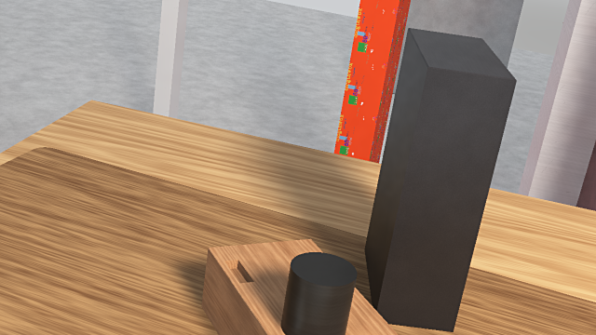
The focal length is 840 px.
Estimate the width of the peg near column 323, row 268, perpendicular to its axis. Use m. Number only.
0.044
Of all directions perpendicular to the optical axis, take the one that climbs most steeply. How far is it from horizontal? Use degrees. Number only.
68
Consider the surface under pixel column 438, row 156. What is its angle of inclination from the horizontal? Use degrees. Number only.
90
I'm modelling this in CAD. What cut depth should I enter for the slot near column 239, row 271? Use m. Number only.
0.008
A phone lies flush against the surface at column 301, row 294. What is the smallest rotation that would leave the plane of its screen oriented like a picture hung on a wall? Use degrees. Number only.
0
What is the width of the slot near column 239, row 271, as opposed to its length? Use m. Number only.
0.011
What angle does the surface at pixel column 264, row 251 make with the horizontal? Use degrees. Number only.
0
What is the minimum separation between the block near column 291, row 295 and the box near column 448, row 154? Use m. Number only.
0.041
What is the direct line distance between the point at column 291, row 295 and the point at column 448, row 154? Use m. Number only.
0.170
